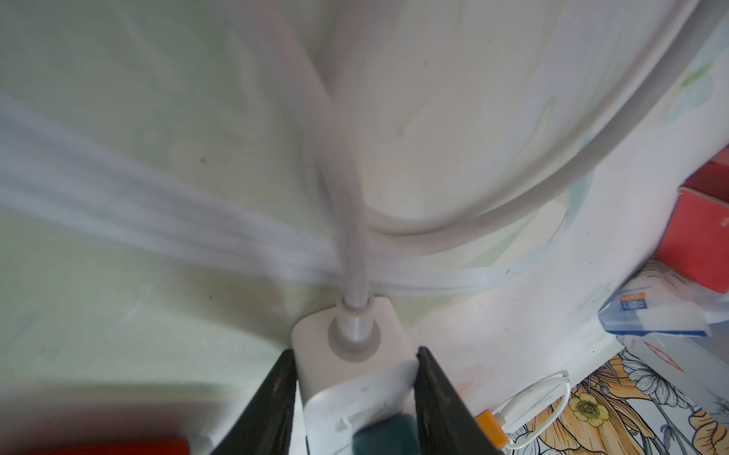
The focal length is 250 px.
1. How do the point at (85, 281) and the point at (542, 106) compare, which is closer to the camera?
the point at (85, 281)
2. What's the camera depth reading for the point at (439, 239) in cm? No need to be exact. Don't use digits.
ten centimetres
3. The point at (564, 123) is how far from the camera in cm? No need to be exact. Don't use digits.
nine centimetres
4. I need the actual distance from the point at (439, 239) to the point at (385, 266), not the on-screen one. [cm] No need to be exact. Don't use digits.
two centimetres
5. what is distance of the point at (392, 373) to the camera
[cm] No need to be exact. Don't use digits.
nine centimetres
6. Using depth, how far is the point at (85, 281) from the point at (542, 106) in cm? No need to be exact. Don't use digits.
thirteen centimetres
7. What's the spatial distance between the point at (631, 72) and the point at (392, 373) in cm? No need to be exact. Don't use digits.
thirteen centimetres
